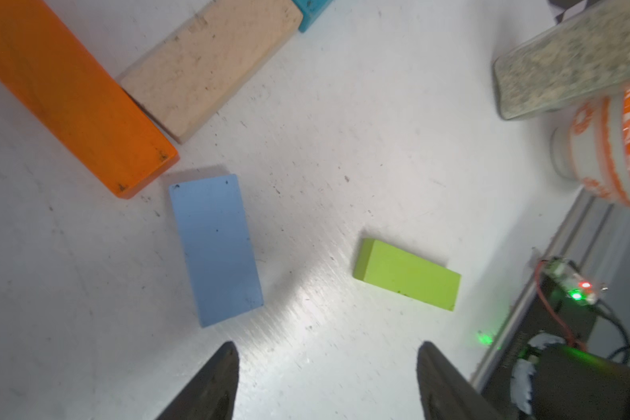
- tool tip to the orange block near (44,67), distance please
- 13.3 centimeters.
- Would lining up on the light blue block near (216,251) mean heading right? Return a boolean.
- False
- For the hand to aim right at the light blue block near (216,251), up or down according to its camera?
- Up.
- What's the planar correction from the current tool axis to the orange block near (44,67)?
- 9.5 centimeters to the left; 8.4 centimeters up.
